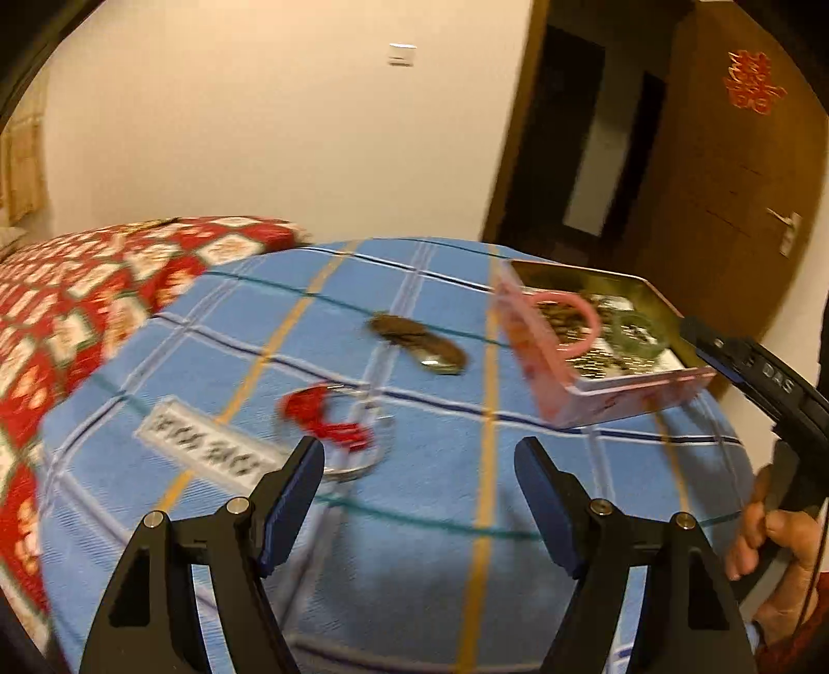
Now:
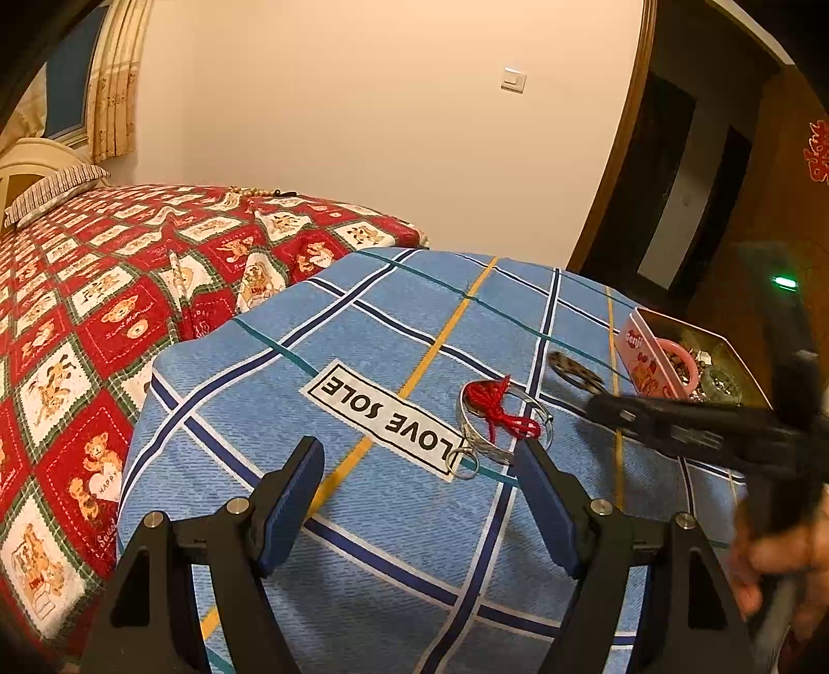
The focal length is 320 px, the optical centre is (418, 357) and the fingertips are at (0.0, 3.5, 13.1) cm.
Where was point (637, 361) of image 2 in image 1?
[511, 323]
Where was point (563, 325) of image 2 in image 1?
[428, 301]
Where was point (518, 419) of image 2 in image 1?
[342, 427]
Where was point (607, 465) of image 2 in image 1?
[470, 458]
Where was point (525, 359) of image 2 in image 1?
[369, 351]
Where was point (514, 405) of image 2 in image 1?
[343, 409]
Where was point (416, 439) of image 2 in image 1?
[232, 465]
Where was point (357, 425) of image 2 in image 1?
[179, 460]
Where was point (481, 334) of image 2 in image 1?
[318, 334]
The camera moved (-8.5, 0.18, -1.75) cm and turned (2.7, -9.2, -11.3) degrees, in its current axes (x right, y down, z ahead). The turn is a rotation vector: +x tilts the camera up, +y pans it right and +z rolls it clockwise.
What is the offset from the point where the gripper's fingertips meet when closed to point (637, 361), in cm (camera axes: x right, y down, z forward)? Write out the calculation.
Match in image 1: (511, 323)
Lens distortion: too large to triangulate
Depth ~ 25.3 cm
Right of the camera ~ 21.0 cm
Down from the camera ~ 0.4 cm
Offset = (right, down, depth) - fingertips = (21.0, 0.4, 25.3) - (0.0, 3.5, 13.1) = (21.0, -3.1, 12.2) cm
Between the fingers? no
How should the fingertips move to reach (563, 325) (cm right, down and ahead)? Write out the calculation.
Match in image 1: (428, 301)
Lens distortion: too large to triangulate
Depth ~ 29.6 cm
Right of the camera ~ 14.6 cm
Down from the camera ~ -3.2 cm
Offset = (right, down, depth) - fingertips = (14.6, -3.2, 29.6) - (0.0, 3.5, 13.1) = (14.6, -6.7, 16.5) cm
Between the fingers? no
